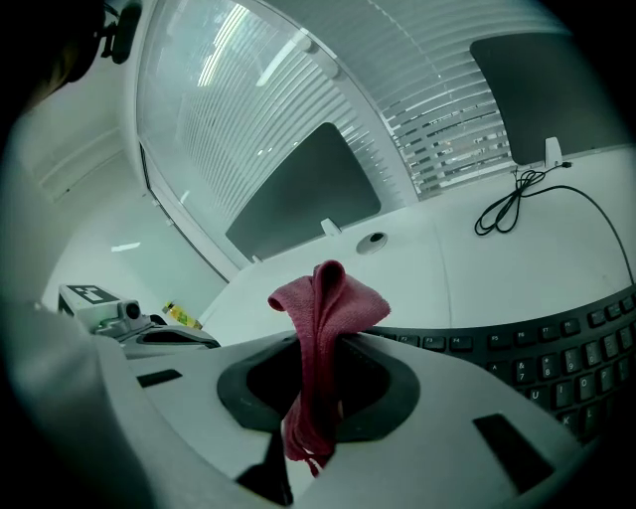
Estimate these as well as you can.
- Identify the one closer to the camera: pixel [230, 244] or the cloth located at [323, 329].
- The cloth located at [323, 329].
- For pixel [381, 230] and pixel [233, 329], which is farther from the camera?
- Pixel [233, 329].
- how far away is pixel [366, 212] from the camera in this shot
No need to be exact.
- About 36 centimetres.
- Tell me if pixel [308, 368] is nearer to the camera than 3.9 centimetres.
- Nope.
- So how far away from us is pixel [314, 336] in this picture? No need to be exact.
- About 9 centimetres.
